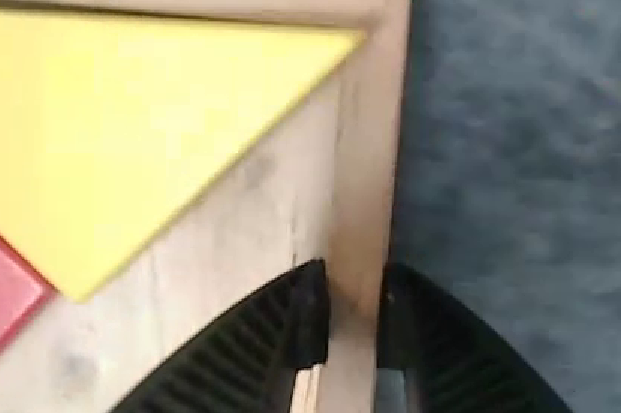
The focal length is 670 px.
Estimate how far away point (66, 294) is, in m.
0.120
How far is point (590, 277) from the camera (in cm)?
12.5
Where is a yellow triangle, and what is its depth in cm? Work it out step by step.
Pixel: (98, 111)
Edge pixels: (118, 271), (133, 15)
Size in the image = sqrt((133 - 118)^2 + (271 - 15)^2) = 256 px
Actual size: about 4.4 cm
Distance from the camera = focal length * actual size / size in the image = 670 * 4.4 / 256 = 11.5 cm
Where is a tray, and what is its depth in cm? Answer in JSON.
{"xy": [365, 117], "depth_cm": 11.2}
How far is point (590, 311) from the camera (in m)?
0.127
